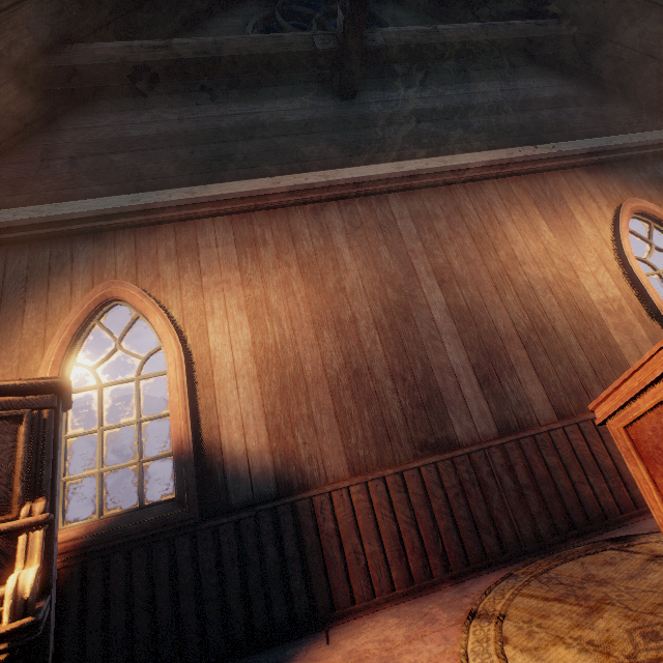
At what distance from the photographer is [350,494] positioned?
267cm

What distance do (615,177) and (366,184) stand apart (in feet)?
11.0

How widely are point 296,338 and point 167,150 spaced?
2893 mm

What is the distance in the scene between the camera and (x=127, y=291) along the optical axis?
3137 mm

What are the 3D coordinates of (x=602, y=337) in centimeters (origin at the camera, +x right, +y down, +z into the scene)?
(281, 6, 344)

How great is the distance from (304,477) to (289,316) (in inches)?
57.4

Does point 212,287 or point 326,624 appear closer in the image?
point 326,624

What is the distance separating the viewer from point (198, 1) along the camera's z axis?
187 inches

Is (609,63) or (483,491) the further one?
(609,63)

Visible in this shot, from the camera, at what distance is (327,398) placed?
118 inches

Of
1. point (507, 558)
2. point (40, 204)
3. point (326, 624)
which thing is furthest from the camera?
point (40, 204)

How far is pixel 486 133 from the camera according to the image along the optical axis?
179 inches

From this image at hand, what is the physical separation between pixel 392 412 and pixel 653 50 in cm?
622

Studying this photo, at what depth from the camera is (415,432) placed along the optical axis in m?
2.94

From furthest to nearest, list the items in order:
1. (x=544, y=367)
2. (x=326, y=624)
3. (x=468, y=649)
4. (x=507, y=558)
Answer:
(x=544, y=367), (x=507, y=558), (x=326, y=624), (x=468, y=649)

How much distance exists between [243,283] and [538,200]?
3690 mm

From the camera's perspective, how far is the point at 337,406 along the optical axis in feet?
9.73

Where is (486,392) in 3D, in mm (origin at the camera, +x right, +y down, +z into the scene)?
(1459, 571, 3123)

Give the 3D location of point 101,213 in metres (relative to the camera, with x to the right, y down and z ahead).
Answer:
(-2.38, -1.22, 3.43)

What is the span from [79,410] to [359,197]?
61.9 ft

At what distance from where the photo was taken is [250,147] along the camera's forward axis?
13.5 feet

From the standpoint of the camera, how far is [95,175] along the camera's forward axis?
3.77 metres

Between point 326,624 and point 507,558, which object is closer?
point 326,624
